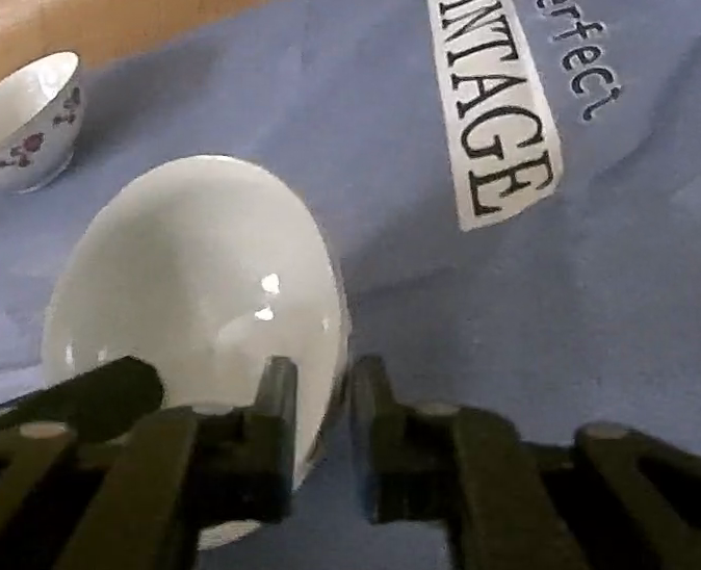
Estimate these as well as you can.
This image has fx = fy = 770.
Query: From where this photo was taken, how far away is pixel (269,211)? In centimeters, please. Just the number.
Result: 15.7
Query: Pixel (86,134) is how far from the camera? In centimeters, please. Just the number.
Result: 34.8
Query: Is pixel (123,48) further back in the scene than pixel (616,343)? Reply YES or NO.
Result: YES
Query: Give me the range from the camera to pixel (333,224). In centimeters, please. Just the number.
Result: 23.8
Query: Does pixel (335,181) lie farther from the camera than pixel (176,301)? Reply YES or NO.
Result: YES
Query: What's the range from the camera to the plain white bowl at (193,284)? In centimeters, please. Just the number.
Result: 17.5
